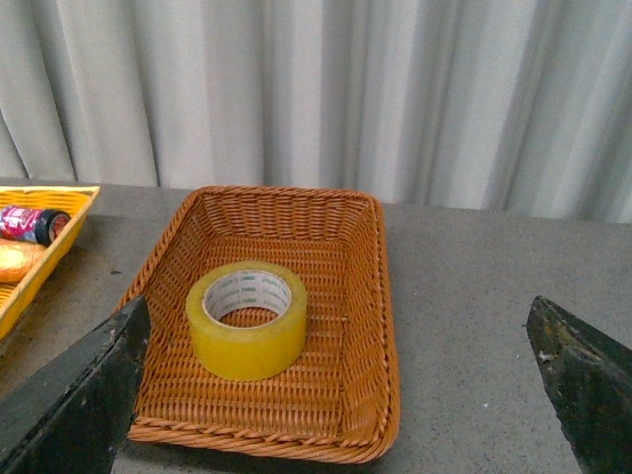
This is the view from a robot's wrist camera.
<question>Find the depth of the tape. (in meters) A rough figure will do. Just the number.</question>
<answer>0.38</answer>
<question>Is the tape right of the gripper or left of it?</question>
<answer>left</answer>
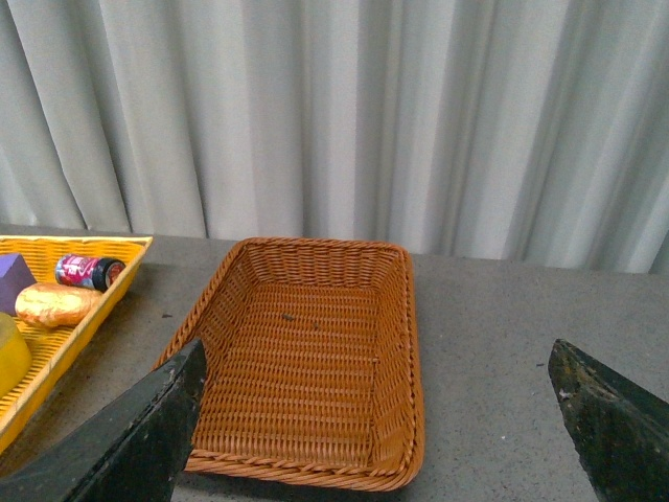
<question>Find the depth of the brown basket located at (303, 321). (in meters) A rough figure will do. Just the number.</question>
<answer>0.52</answer>
<question>Is the brown basket right of the gripper or left of it?</question>
<answer>left</answer>
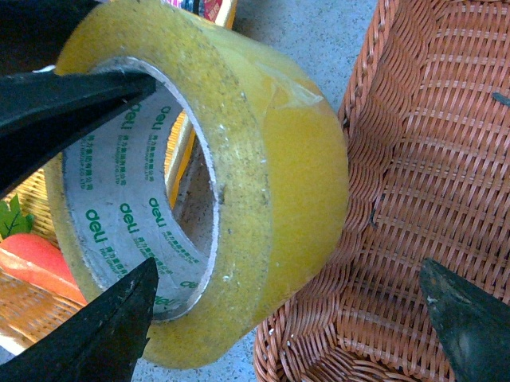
<question>Find the depth of the brown basket located at (427, 130). (in meters) A rough figure will do. Just the number.</question>
<answer>0.22</answer>
<question>Is the brown basket located at (427, 130) right of the gripper or left of it?</question>
<answer>right</answer>
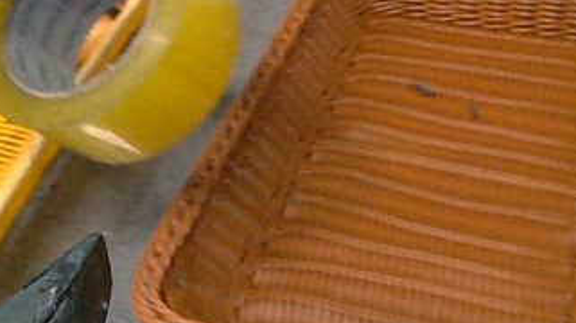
<question>Find the depth of the tape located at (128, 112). (in meters) A rough figure will do. Just the number.</question>
<answer>0.29</answer>
<question>Is the brown basket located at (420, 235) right of the gripper or left of it?</question>
<answer>right</answer>
